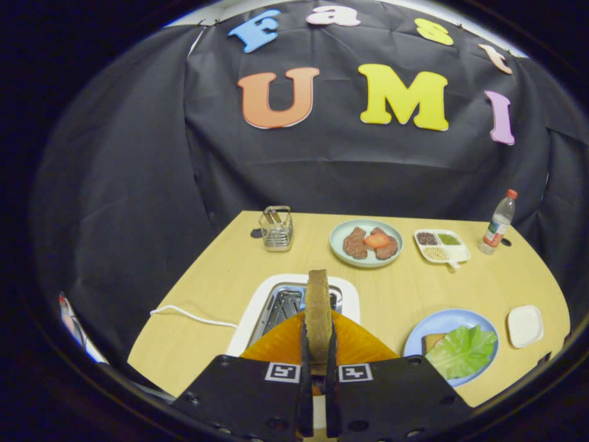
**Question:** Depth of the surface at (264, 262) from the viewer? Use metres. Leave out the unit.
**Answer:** 0.497

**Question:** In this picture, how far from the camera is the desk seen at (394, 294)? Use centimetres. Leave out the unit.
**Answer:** 34.5

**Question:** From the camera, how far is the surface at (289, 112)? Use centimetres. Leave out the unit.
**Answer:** 63.2

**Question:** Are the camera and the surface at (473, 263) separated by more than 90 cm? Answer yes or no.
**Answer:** No.

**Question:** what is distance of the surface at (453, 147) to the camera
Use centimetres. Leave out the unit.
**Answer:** 54.0

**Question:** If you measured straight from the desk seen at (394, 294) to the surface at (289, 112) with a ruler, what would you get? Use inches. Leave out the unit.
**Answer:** 29.1

